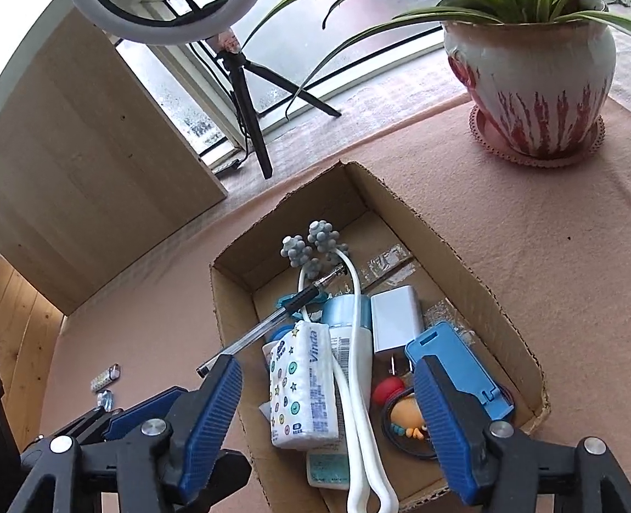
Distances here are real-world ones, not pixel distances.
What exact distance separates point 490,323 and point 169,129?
47.4 centimetres

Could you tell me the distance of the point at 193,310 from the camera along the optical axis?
0.401m

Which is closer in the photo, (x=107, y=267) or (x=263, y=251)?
(x=263, y=251)

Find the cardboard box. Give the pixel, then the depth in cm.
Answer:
[490,310], 17.7 cm

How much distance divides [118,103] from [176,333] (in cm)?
34.7

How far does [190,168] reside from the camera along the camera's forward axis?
19.17 inches

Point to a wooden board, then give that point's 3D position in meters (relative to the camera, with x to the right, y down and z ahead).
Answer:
(78, 167), at (-0.399, -0.155, 0.457)

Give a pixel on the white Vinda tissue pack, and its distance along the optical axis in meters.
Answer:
(306, 387), 0.185 meters

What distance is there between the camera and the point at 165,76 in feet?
1.649

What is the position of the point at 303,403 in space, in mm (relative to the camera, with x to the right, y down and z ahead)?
(-7, 83, 179)

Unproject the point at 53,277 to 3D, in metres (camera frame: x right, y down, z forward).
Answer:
(-0.592, 0.039, 0.596)

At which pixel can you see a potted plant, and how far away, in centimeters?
(534, 68), 17.8 centimeters

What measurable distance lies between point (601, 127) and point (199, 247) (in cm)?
53.1

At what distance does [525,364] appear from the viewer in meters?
0.150

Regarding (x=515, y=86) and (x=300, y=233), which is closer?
(x=515, y=86)

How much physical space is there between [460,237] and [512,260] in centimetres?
5.3

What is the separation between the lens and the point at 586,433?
0.141m

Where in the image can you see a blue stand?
(457, 370)

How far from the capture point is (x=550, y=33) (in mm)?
153

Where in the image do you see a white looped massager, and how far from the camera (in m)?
(364, 414), 0.174 m

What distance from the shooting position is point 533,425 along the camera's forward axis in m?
0.120

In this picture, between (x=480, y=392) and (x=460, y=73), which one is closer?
(x=480, y=392)

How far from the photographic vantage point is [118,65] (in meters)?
0.370
